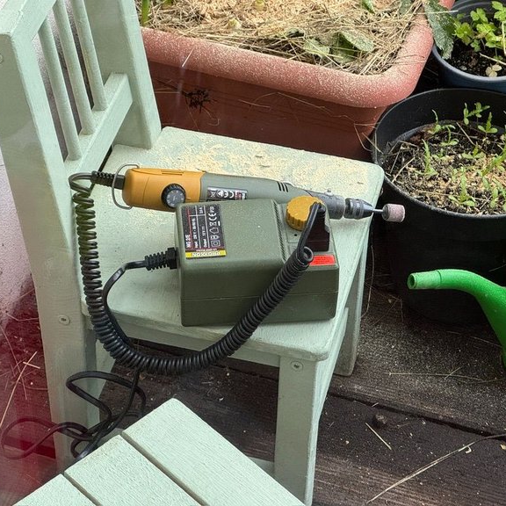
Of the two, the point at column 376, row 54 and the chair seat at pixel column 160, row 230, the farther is the point at column 376, row 54.
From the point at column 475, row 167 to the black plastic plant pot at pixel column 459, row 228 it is 0.11 meters.
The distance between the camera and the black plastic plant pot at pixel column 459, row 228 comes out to 1.34 meters.
